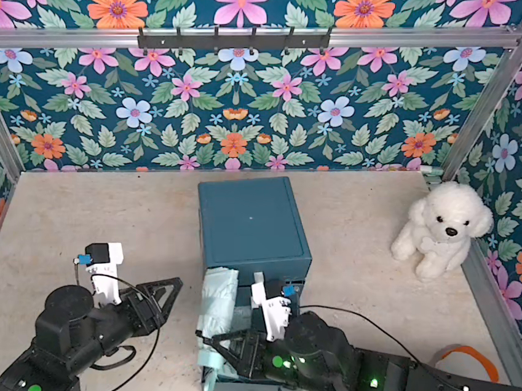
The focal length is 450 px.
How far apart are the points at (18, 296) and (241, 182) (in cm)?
55.6
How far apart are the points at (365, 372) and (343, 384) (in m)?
0.038
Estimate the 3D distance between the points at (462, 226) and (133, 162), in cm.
80.6
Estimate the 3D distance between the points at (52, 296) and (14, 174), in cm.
80.3
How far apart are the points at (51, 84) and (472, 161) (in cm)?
106.9
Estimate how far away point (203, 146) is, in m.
1.203
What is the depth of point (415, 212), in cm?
96.5
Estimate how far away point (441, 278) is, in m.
1.008
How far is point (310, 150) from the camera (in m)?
1.211
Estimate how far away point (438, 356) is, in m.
0.893
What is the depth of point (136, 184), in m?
1.204
